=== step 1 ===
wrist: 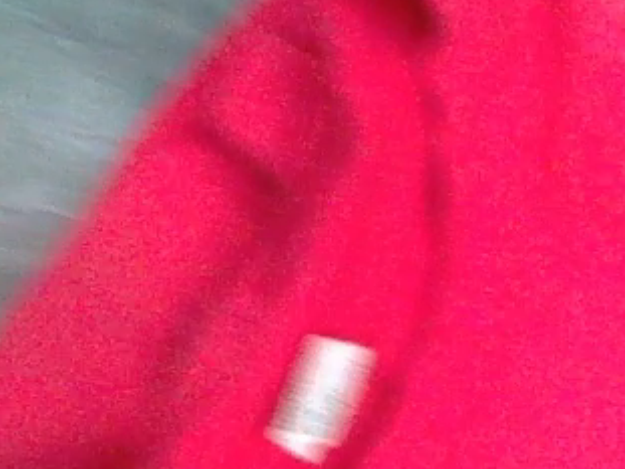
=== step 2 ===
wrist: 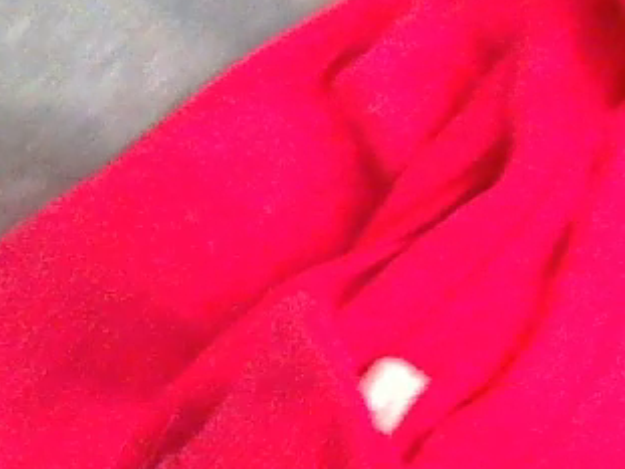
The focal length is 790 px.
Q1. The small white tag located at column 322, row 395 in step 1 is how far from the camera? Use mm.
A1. 186 mm

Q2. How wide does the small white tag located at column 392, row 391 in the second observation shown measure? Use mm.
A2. 13 mm

